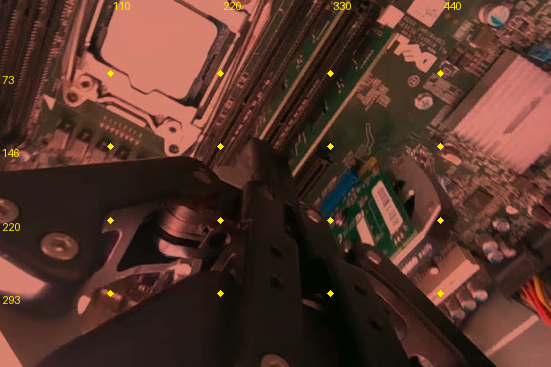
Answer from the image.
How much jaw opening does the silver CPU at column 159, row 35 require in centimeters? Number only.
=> 4.5
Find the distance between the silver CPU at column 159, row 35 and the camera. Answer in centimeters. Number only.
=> 18.5
